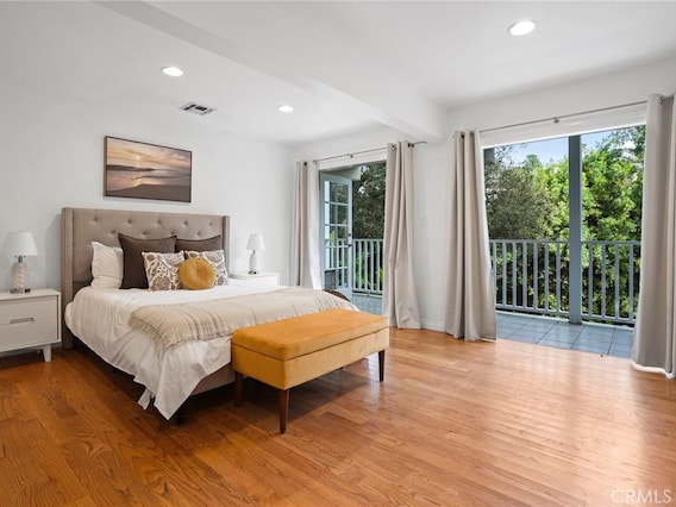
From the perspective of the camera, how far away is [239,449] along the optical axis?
1.97 meters

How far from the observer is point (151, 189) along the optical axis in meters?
4.24

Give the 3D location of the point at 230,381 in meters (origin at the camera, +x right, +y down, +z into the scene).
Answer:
(-0.67, 0.80, 2.49)

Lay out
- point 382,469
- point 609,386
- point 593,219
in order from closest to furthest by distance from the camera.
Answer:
point 382,469 < point 609,386 < point 593,219

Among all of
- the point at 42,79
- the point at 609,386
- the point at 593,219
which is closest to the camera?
the point at 609,386

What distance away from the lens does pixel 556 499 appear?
61.2 inches

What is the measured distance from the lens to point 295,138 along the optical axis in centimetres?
526

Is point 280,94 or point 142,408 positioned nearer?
point 142,408

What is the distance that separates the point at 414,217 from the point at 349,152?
1.29m

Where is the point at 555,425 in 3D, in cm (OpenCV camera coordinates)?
(120, 95, 215)

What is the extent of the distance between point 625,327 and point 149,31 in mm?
5170

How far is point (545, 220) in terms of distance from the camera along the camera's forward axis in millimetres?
5074

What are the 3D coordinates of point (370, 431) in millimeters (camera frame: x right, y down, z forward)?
(178, 956, 2122)

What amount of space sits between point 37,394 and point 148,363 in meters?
1.02

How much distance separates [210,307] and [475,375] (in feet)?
6.45

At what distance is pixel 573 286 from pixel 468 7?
3119 millimetres

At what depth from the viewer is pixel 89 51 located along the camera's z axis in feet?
9.40

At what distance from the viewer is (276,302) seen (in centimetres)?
284

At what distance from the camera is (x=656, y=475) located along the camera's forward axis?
5.54 feet

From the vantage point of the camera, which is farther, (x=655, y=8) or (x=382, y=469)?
(x=655, y=8)

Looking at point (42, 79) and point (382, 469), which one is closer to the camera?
point (382, 469)

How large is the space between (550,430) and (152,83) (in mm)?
3875

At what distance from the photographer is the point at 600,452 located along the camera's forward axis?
1866 mm
